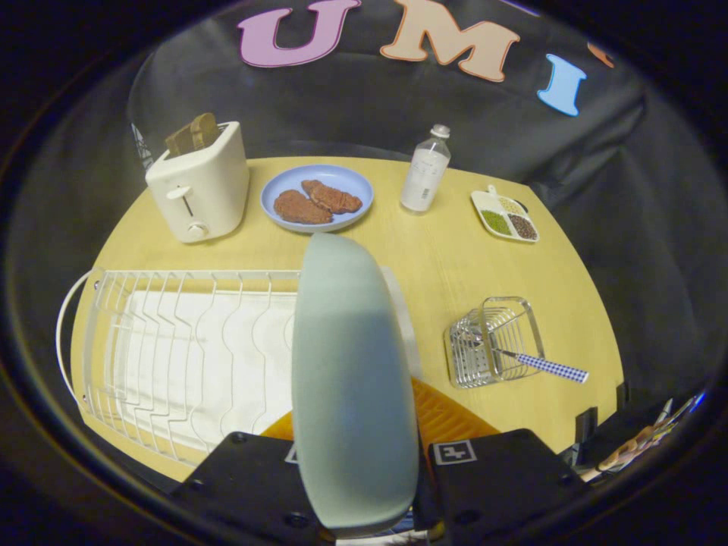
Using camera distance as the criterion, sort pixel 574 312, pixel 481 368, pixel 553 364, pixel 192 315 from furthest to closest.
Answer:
1. pixel 574 312
2. pixel 192 315
3. pixel 481 368
4. pixel 553 364

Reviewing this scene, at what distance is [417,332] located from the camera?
0.324 metres

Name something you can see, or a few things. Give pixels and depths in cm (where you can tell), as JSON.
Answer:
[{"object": "spoon", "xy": [535, 362], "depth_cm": 19.7}, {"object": "plastic bottle", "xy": [425, 171], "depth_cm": 38.6}, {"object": "white toaster", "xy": [202, 186], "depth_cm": 25.9}, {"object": "small wire basket", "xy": [497, 341]}, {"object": "white wire dish rack", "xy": [186, 356]}, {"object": "wooden table", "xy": [452, 265], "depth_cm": 41.1}]

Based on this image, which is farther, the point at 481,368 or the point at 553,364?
the point at 481,368

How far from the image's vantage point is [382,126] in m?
0.623

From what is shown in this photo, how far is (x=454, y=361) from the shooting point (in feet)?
0.916

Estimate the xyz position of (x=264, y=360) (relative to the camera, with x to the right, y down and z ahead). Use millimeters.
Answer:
(-119, 116, 259)

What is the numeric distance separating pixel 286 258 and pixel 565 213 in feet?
4.150

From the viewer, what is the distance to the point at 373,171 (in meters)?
0.557

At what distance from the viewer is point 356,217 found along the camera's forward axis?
15.95 inches

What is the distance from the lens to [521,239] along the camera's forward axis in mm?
469

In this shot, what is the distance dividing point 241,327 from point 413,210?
0.380 m

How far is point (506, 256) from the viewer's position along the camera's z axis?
44.8 cm

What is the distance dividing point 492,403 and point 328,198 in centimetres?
47.4

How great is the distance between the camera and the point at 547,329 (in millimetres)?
355

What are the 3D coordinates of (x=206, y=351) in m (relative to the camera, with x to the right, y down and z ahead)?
(-0.200, 0.109, 0.251)

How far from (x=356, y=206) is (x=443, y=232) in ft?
0.579

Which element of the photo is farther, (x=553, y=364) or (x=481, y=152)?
(x=481, y=152)
